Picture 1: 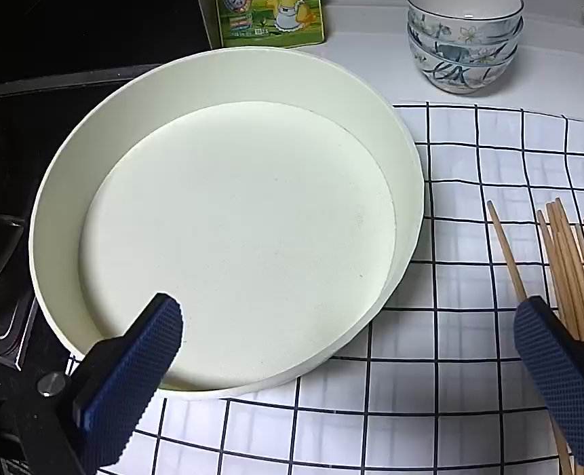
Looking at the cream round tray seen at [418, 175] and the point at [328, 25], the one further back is the point at [328, 25].
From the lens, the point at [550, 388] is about 3.2 inches away.
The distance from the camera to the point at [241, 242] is 12.2 inches.
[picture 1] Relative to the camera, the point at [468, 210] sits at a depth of 12.7 inches.
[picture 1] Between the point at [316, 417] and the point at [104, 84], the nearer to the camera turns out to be the point at [316, 417].
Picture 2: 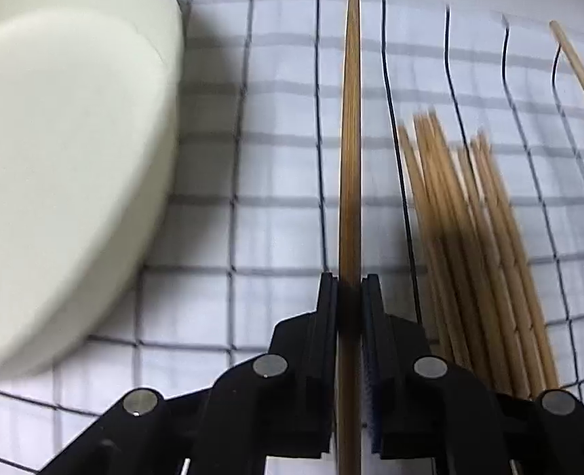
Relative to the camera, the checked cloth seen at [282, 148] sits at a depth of 9.2 inches.
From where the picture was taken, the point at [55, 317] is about 5.1 inches away.
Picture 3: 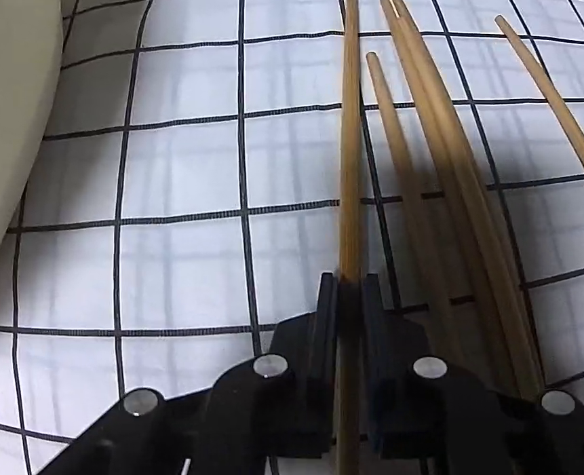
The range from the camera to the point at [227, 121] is 6.0 inches.
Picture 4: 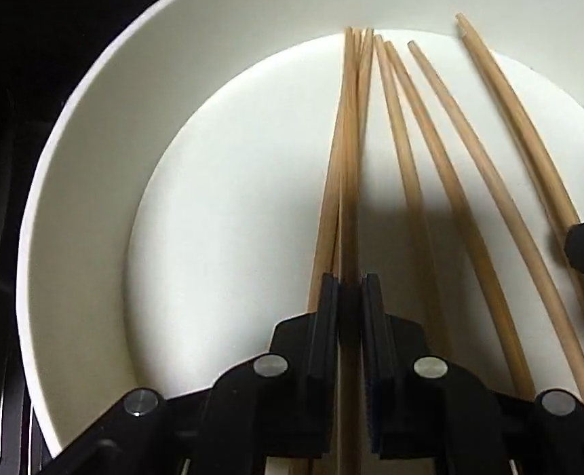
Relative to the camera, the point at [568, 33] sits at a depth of 6.3 inches.
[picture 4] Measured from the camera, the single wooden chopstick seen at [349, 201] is 6.3 inches away.
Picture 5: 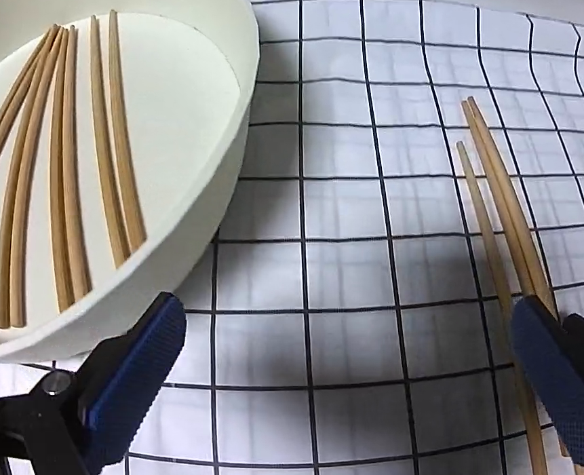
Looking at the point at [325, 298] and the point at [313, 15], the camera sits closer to the point at [325, 298].
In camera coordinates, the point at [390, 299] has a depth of 8.2 inches.
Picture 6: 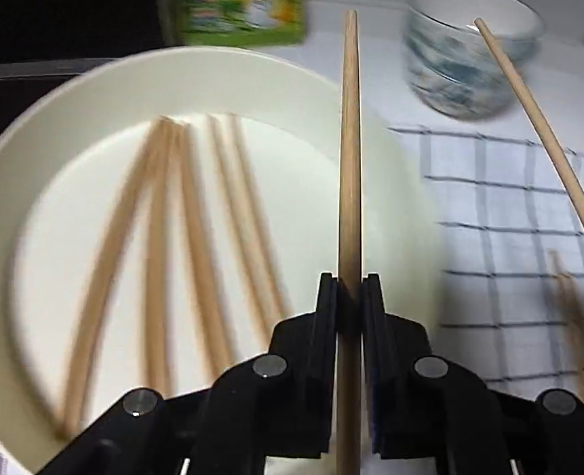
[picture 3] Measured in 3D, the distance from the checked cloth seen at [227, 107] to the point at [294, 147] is 1.2 inches.
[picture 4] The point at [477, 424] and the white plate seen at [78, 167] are 5.1 inches apart.
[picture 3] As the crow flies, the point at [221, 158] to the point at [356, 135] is 2.0 inches.
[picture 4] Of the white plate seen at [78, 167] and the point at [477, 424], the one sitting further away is the white plate seen at [78, 167].
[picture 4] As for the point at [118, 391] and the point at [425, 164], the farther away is the point at [425, 164].
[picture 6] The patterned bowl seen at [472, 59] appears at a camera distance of 10.6 inches.
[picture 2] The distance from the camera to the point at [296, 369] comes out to 3.2 inches.
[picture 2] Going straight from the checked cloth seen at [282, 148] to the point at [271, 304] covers 3.5 inches.
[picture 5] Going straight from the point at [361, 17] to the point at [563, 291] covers 9.4 inches.
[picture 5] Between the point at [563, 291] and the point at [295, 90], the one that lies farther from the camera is the point at [295, 90].
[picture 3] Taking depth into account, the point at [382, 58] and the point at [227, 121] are 2.7 inches apart.
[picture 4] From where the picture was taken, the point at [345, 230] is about 6.2 inches away.
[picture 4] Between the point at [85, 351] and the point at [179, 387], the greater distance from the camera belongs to the point at [179, 387].
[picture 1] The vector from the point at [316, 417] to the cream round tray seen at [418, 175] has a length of 6.8 inches.
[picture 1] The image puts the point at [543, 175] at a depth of 12.9 inches.
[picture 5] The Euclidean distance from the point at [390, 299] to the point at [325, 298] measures 1.3 inches.
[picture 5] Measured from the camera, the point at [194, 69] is 9.8 inches away.
